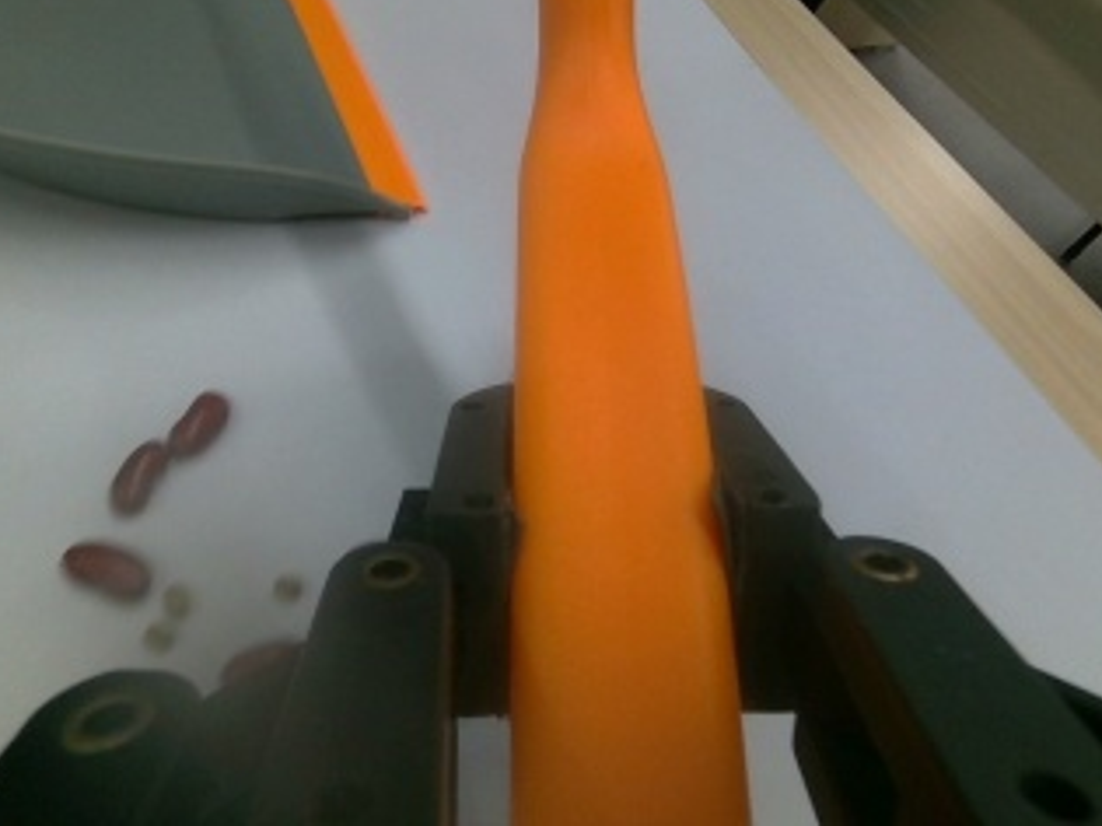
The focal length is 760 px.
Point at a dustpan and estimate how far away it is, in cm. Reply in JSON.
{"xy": [166, 99], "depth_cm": 21.2}
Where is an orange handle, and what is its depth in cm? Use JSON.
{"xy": [627, 750], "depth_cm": 7.0}
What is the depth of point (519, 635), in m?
0.078
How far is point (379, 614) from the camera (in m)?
0.066
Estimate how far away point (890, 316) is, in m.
0.235
